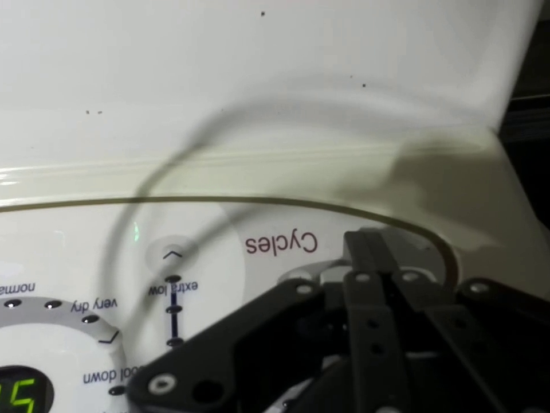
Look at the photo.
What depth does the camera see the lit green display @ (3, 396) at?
15.1 cm.
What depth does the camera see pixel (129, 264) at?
17.4 cm.
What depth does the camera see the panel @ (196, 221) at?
18.5 cm.
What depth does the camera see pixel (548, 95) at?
108.3 cm.
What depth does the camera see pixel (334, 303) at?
12.2 cm.
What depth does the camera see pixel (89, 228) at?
18.1 cm.
